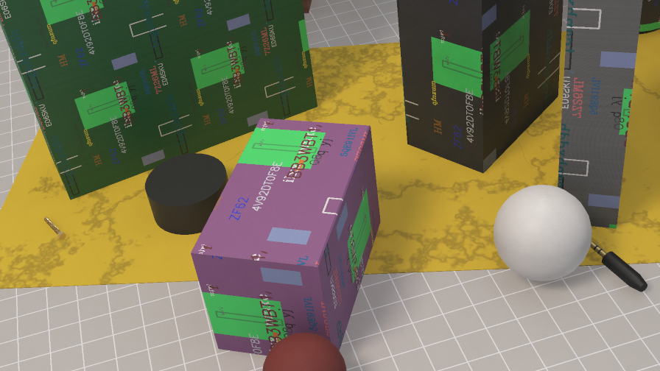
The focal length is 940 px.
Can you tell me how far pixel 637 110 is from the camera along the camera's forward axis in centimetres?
64.4

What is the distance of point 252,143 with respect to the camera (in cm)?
53.7

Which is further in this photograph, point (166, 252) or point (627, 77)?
point (166, 252)

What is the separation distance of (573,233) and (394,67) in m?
0.26

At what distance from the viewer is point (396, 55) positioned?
2.394 feet

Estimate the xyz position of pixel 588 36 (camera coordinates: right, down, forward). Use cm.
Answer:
(13.2, -7.6, 48.2)

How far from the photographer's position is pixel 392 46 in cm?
74.1

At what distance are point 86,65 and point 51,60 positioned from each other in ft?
0.07

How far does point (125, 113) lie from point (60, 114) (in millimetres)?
43

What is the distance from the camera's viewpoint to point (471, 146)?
0.60 metres

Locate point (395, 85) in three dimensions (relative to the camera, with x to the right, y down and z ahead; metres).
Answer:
(0.048, -0.075, 0.700)

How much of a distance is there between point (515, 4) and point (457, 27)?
4.1cm

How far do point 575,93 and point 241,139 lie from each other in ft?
0.83

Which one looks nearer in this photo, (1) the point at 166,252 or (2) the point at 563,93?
(2) the point at 563,93

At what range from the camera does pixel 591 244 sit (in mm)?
544

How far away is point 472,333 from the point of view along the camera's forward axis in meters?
0.51

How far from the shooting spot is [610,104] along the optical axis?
505 mm

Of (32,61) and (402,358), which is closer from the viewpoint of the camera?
(402,358)

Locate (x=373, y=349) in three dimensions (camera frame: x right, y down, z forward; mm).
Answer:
(24, 89, 512)

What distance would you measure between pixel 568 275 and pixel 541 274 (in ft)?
0.11

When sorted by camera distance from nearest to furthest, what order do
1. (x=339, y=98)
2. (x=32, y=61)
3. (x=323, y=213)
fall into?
(x=323, y=213) < (x=32, y=61) < (x=339, y=98)

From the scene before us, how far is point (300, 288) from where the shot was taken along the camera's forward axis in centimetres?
47.1

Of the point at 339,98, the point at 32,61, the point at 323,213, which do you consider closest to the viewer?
the point at 323,213
